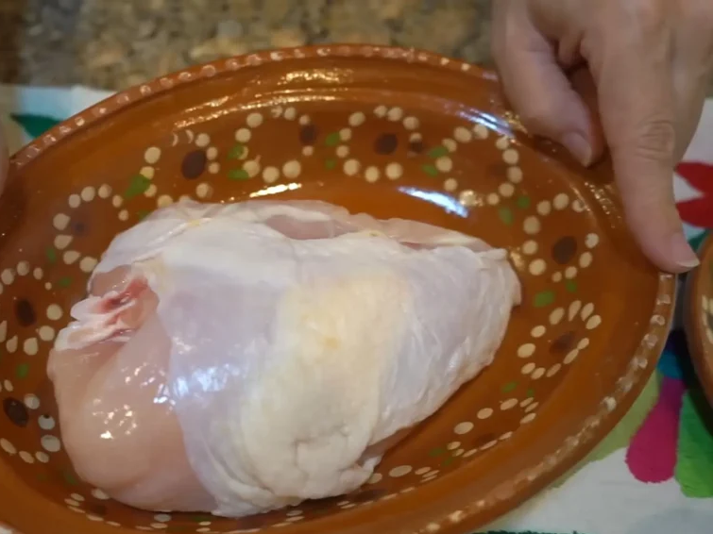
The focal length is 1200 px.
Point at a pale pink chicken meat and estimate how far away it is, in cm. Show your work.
Location: (269, 352)
Edges: (60, 410), (517, 282)
Size in the image = sqrt((517 - 60)**2 + (410 - 282)**2) = 475 px
Real size ~ 17.5 cm
Distance = focal length * real size / size in the image = 1200 * 17.5 / 475 = 44.2 cm
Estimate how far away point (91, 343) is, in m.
0.45
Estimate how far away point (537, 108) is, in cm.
46.3
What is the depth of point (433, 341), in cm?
44.9
